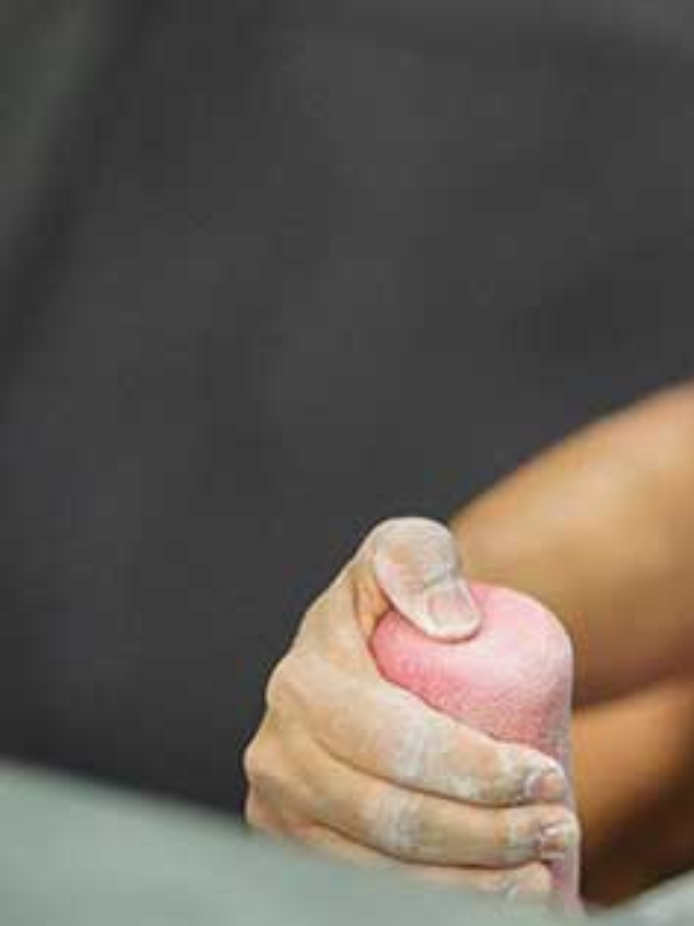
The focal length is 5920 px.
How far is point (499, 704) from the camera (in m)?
1.217
